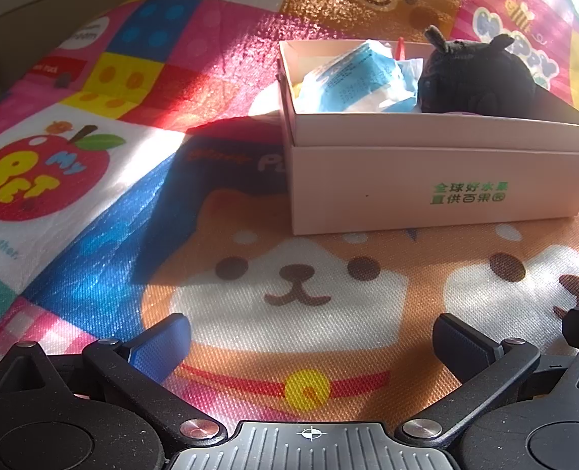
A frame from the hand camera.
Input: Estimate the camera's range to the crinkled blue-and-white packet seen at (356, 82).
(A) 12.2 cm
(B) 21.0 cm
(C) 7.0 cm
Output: B
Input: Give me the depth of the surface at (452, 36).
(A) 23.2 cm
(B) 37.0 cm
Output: B
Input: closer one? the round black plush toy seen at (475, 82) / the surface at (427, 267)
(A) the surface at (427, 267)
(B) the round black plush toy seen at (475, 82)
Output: A
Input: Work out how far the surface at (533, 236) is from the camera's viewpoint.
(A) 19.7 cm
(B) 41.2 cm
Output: A
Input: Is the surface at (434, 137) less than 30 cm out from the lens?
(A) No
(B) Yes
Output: B
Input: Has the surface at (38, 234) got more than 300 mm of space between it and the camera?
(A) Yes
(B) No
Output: B
